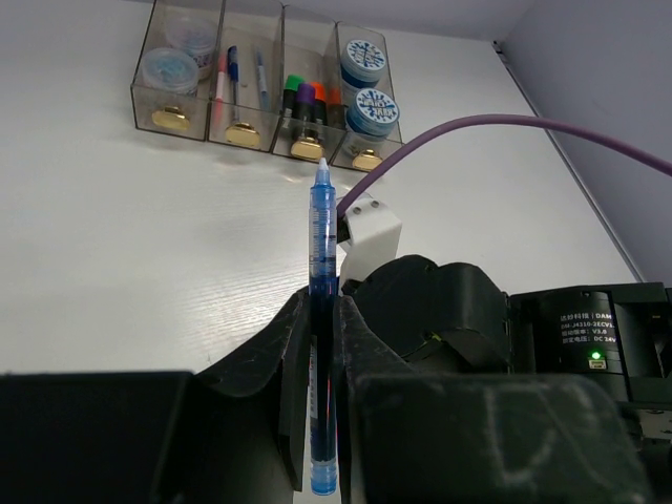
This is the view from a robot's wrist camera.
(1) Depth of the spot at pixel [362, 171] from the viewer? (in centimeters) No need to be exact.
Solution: 56
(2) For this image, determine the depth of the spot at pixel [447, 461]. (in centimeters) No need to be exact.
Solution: 3
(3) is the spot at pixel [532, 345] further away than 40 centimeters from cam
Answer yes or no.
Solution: no
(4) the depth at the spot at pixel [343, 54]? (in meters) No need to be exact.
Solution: 0.56
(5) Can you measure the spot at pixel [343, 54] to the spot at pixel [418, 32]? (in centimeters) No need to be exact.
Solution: 30
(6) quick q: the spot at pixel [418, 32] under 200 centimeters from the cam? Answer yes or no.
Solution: yes
